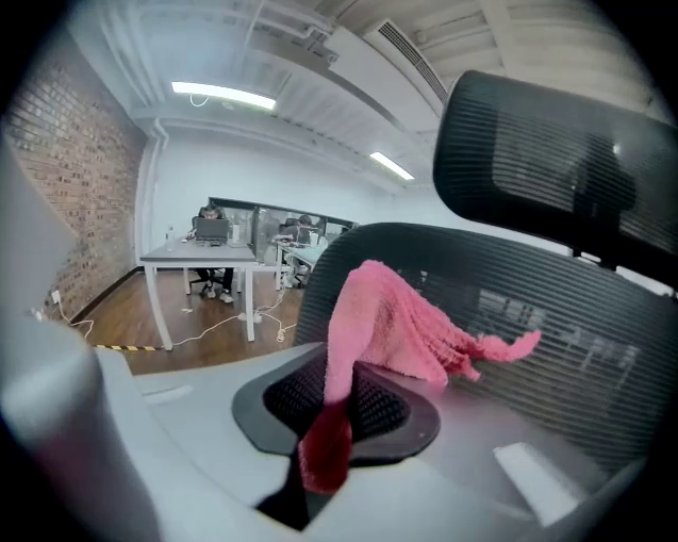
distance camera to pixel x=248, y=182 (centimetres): 254.4
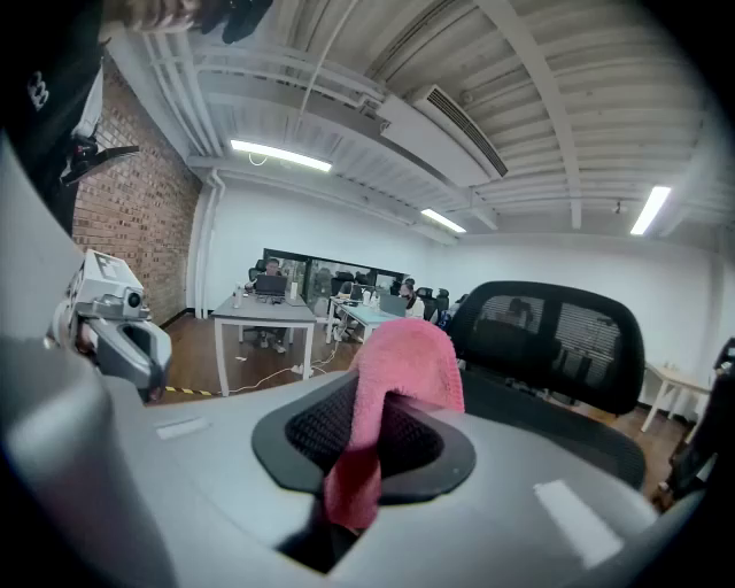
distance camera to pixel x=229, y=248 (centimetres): 258.0
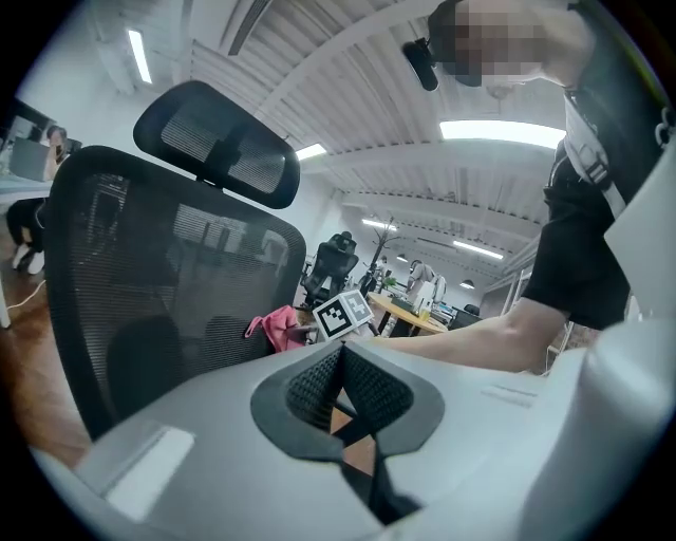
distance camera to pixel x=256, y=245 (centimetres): 31.2
